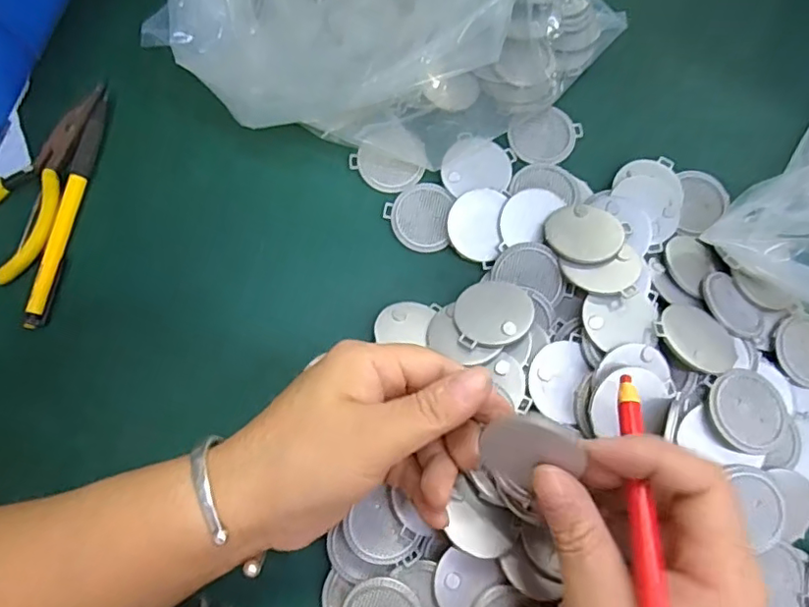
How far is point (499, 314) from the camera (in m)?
0.300
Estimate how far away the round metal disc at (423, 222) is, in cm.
33.3
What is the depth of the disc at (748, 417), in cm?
28.1
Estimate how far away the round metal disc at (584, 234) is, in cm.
31.1
